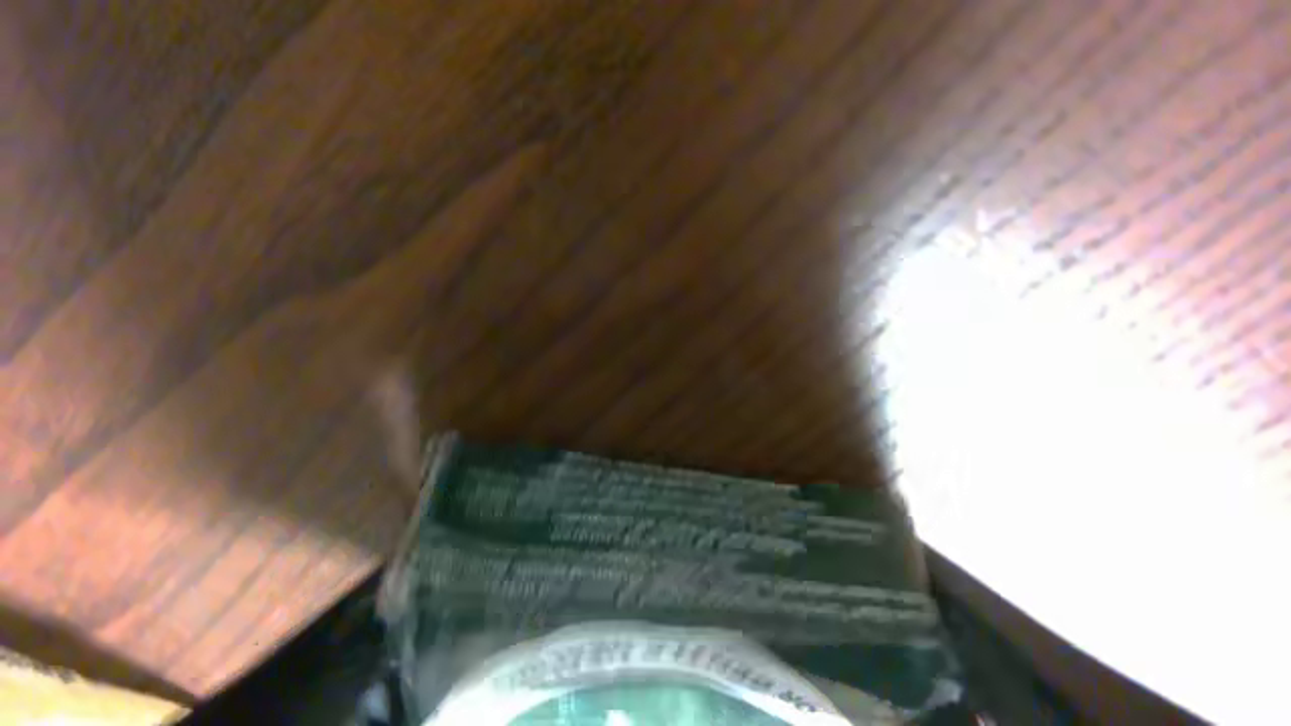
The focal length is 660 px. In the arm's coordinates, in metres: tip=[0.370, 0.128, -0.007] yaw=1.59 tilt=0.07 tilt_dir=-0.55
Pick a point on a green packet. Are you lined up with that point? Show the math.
Green packet: at (616, 593)
Going straight down, the gripper lands at: (639, 576)
Offset right in the image ≈ -0.002 m
Offset up in the image ≈ 0.023 m (as if seen from straight overhead; perspective puts the point's pixel below the landing spot)
Image right, in the arm's axes = (cos(yaw), sin(yaw)) = (cos(1.59), sin(1.59)) = (-0.019, 1.000)
Image up, in the arm's axes = (-sin(yaw), cos(yaw)) = (-1.000, -0.019)
Move = offset right × image right + offset up × image up = -0.002 × (-0.019, 1.000) + 0.023 × (-1.000, -0.019) = (-0.023, -0.002) m
Goal = tip + move = (0.370, 0.128) + (-0.023, -0.002) = (0.347, 0.126) m
Distance to move = √((-0.023)² + (-0.002)²) = 0.023 m
Lined up (within 0.02 m)? 0.023 ≥ 0.02, so no
